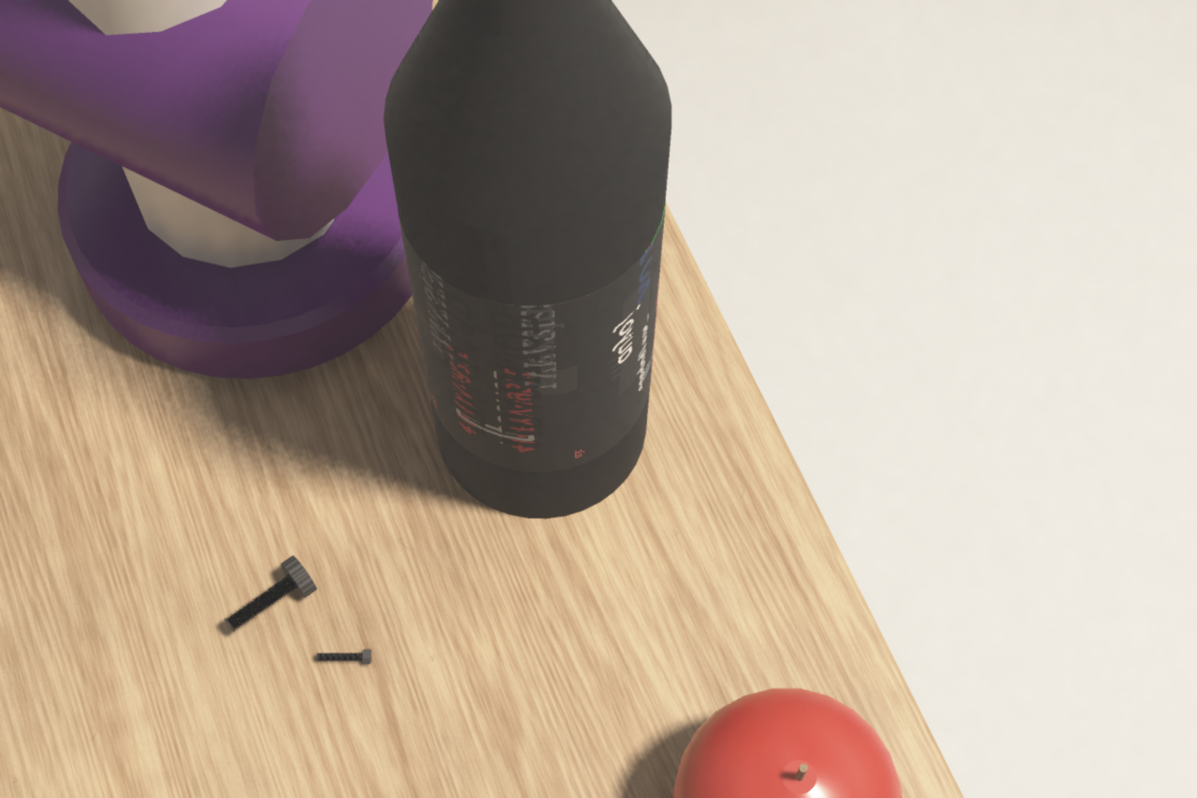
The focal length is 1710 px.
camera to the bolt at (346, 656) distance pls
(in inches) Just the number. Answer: 22.5
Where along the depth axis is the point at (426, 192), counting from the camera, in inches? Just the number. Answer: 17.1
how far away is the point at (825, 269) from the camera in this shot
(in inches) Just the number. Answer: 64.5
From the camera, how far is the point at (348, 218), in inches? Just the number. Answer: 24.1
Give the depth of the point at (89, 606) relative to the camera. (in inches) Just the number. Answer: 22.9
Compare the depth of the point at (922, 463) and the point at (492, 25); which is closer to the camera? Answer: point at (492, 25)
